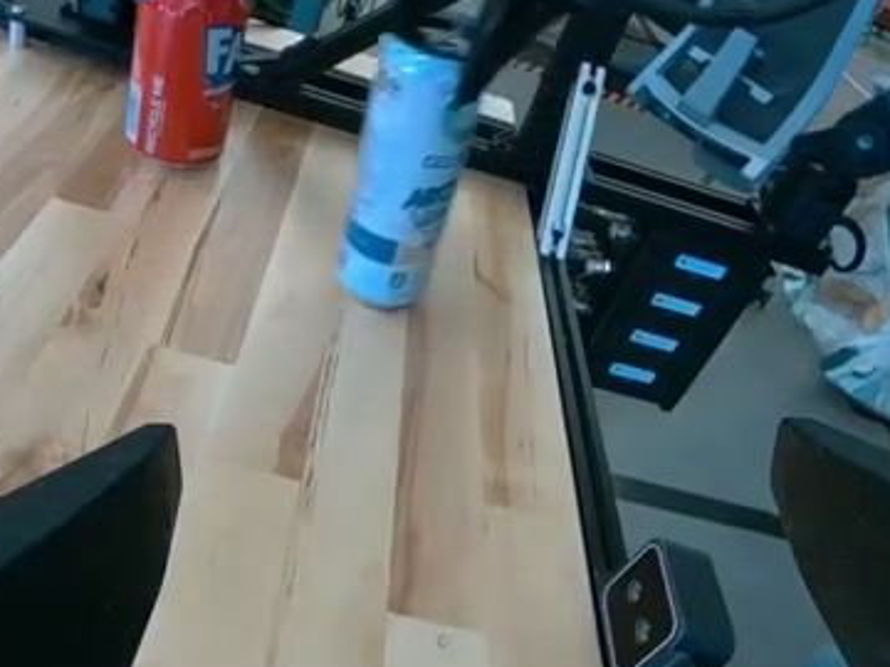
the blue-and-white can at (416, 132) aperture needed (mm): 54
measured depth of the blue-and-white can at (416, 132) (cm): 40.9
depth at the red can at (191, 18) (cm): 47.2
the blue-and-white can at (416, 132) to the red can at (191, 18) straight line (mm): 169
